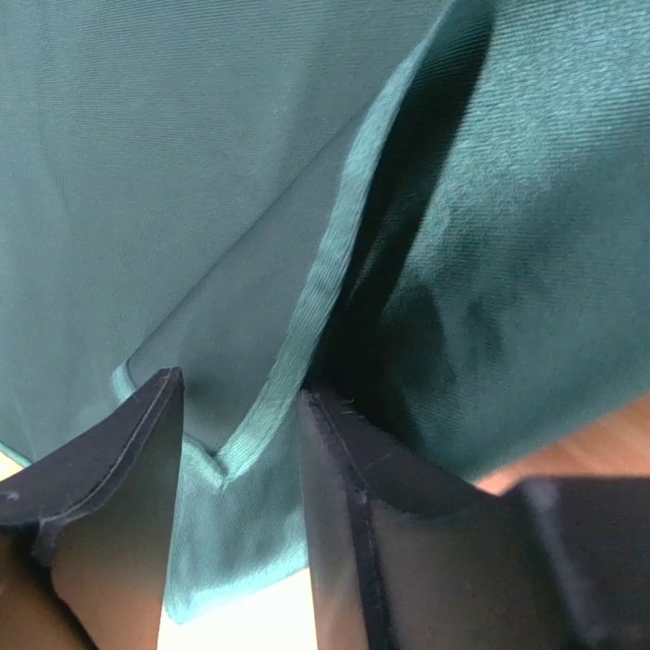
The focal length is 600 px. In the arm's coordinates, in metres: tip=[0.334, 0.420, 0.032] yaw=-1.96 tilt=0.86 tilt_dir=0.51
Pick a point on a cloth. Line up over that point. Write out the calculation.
Cloth: pixel (464, 191)
Going straight down, the gripper lands at: (246, 376)
Offset right in the image ≈ 0.049 m
Offset up in the image ≈ 0.052 m
Image right, in the arm's axes = (cos(yaw), sin(yaw)) = (cos(-1.96), sin(-1.96)) = (-0.379, -0.925)
Image up, in the arm's axes = (-sin(yaw), cos(yaw)) = (0.925, -0.379)
Move = offset right × image right + offset up × image up = 0.049 × (-0.379, -0.925) + 0.052 × (0.925, -0.379) = (0.030, -0.065) m
Goal = tip + move = (0.334, 0.420) + (0.030, -0.065) = (0.364, 0.355) m
Distance to move = √(0.030² + (-0.065)²) = 0.072 m
Lined up before moving (within 0.02 m)? 0.072 ≥ 0.02, so no
